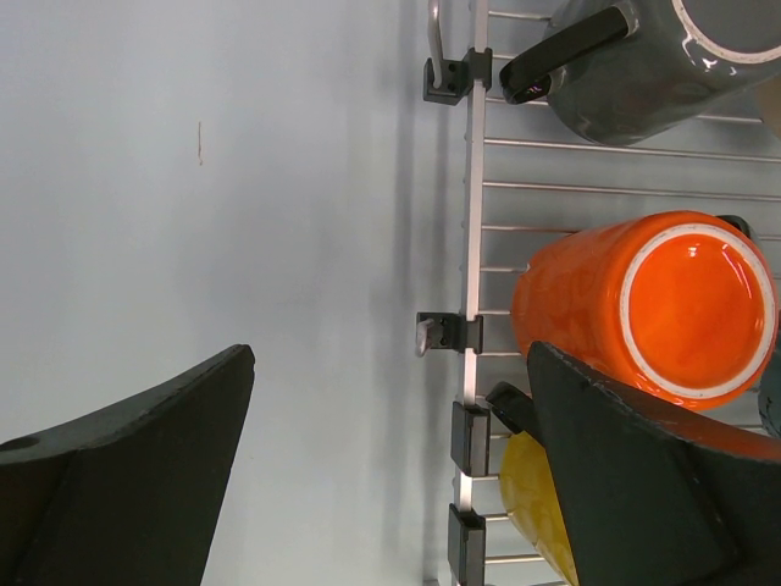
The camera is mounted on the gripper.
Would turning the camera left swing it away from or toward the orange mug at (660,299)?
Away from.

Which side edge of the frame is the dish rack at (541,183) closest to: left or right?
Right.

